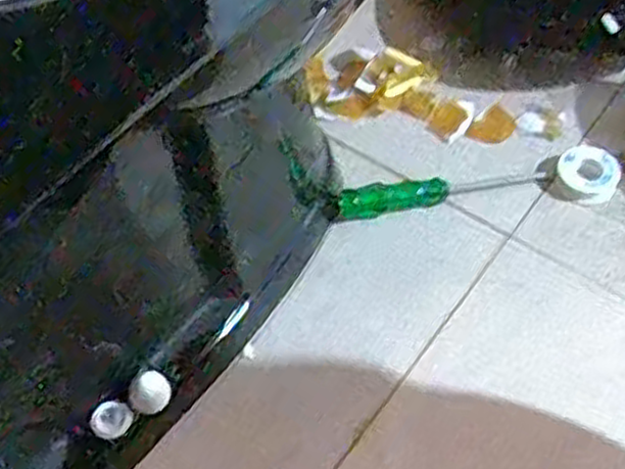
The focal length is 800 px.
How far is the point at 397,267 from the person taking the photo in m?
0.647

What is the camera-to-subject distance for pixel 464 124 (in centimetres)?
71.7

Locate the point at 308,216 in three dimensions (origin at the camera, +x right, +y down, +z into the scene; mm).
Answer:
(-3, -15, 644)

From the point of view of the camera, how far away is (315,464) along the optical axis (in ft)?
1.794

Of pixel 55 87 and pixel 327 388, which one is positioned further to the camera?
pixel 327 388

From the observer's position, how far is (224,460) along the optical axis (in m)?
0.545

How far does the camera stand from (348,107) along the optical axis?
72.6 cm

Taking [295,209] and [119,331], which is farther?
[295,209]

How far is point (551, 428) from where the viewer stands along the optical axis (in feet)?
1.816

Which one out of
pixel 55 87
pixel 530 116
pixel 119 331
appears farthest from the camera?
pixel 530 116

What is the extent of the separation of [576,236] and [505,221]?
0.059 metres

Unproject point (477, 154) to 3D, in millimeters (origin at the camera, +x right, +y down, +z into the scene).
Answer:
(145, -70, 696)

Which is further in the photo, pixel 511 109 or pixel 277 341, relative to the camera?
pixel 511 109

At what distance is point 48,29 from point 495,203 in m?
0.392

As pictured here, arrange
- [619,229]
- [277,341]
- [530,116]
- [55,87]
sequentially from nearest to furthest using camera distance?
[55,87], [277,341], [619,229], [530,116]

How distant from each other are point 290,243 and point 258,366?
10.1 centimetres

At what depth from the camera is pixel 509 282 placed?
0.622 metres

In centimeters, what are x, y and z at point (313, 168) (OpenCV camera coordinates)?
(0.1, -5.4, 65.7)

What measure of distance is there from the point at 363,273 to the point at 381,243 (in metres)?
0.031

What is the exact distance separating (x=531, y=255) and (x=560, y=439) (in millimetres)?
153

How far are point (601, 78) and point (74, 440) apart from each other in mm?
582

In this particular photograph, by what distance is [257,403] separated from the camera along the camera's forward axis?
1.849ft

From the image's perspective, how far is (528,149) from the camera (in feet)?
2.291
